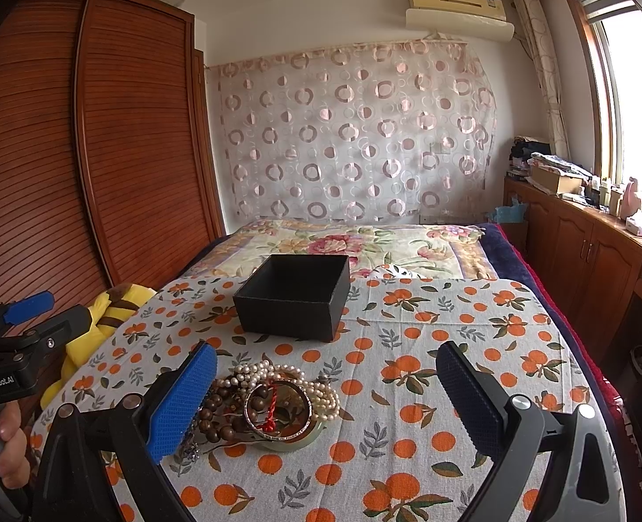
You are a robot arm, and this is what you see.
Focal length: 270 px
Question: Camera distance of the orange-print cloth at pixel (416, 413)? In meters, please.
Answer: 0.209 m

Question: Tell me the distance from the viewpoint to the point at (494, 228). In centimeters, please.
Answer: 123.7 cm

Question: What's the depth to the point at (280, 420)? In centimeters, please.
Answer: 22.0 cm

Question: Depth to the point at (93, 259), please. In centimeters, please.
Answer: 70.5 cm

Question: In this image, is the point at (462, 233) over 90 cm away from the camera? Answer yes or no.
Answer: yes

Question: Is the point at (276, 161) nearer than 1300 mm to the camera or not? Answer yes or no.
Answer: no

